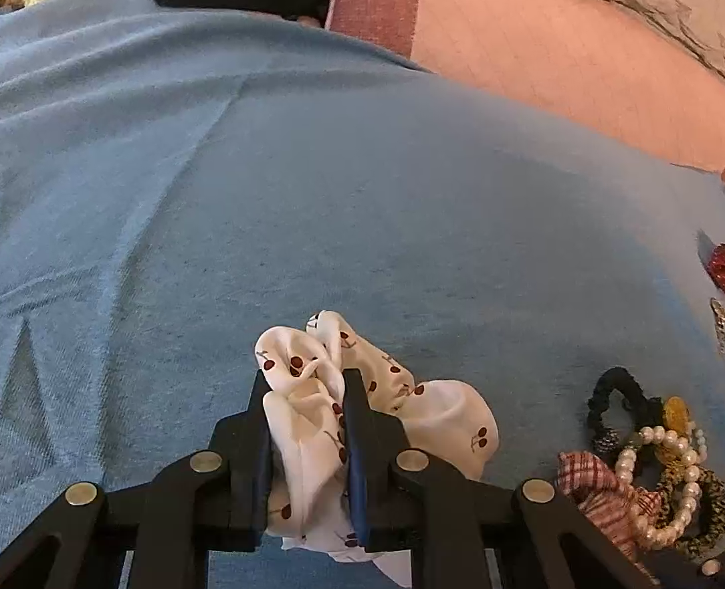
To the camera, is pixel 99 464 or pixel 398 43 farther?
pixel 398 43

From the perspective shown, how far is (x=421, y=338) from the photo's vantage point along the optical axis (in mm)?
189

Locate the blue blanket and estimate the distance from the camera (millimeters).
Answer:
(246,204), 214 millimeters

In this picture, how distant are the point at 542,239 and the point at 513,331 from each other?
3.60 inches

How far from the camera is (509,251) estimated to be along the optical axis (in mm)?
244

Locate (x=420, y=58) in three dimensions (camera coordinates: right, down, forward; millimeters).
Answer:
(79, -288, 445)

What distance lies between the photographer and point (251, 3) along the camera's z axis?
0.410 m

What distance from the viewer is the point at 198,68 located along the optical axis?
0.947 ft

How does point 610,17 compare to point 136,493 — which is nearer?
point 136,493

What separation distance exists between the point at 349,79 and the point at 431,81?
0.112m

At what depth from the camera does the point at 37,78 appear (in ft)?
0.731

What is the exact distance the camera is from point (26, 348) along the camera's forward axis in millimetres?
128

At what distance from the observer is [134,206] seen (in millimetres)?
191

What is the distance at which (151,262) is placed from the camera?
17.4 centimetres

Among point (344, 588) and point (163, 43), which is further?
point (163, 43)

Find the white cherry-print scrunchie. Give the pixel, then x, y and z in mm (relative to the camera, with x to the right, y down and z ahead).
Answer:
[449,420], at (25, 35, 111)

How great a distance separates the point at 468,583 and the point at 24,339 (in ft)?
0.588

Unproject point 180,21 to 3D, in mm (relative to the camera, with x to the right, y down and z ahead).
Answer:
(-166, -262, 299)

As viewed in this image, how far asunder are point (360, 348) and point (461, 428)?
40 millimetres
